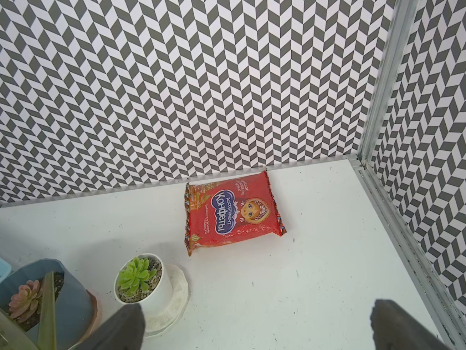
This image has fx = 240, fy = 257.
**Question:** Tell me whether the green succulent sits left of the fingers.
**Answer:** yes

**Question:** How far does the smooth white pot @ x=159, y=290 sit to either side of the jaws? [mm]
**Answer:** left: 145

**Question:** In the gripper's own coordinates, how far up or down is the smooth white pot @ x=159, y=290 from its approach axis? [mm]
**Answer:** down: 290

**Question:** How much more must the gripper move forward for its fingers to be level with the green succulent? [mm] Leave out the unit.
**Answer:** 252

